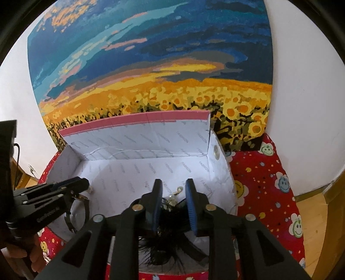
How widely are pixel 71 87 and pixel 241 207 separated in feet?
1.080

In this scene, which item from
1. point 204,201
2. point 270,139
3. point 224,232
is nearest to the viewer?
point 224,232

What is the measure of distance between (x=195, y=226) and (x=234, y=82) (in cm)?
16.9

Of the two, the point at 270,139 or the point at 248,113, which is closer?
the point at 248,113

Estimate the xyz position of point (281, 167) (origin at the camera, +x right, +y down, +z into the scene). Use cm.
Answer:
(18.6, 3.0, 16.7)

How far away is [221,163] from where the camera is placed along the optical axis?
0.146m

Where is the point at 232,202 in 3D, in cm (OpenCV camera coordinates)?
(5.5, 4.9, 10.7)

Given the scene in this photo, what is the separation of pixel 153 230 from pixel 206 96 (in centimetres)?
16.3

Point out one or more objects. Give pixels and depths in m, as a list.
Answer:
- black feathery hair accessory [164, 243]: 0.095 m
- gold charm [175, 194]: 0.169 m
- watch [87, 211]: 0.150 m

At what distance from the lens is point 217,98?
0.164 metres

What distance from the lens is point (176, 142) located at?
19.3 cm

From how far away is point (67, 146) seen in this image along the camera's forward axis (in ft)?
0.696

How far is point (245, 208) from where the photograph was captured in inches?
5.43

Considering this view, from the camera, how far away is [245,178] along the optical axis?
0.168 m

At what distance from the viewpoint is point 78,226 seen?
0.455 ft

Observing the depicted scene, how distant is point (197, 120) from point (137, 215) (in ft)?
0.407

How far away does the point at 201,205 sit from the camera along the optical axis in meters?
0.084

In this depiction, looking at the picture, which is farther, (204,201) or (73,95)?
(73,95)
